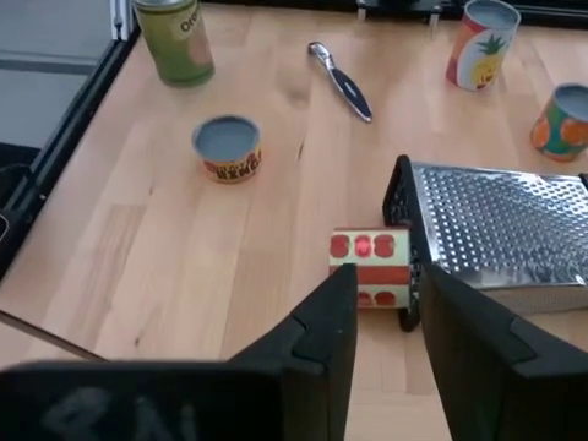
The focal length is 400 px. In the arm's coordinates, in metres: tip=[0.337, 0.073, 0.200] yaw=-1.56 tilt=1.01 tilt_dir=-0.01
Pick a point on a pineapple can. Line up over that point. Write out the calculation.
Pineapple can: at (490, 18)
Going straight down, the gripper lands at: (356, 414)
Error right in the image ≈ 0.151 m
Error up in the image ≈ 0.406 m
Image right, in the arm's axes = (cos(yaw), sin(yaw)) = (cos(-1.56), sin(-1.56)) = (0.011, -1.000)
Image up, in the arm's axes = (-sin(yaw), cos(yaw)) = (1.000, 0.011)
Move = error right · image right + error up · image up = 0.151 · (0.011, -1.000) + 0.406 · (1.000, 0.011) = (0.408, -0.147) m
Target = tip + move = (0.337, 0.073) + (0.408, -0.147) = (0.745, -0.074) m
Length of the move = √(0.408² + (-0.147)²) = 0.434 m
Lined up before the move (within 0.02 m)? 0.434 ≥ 0.02, so no
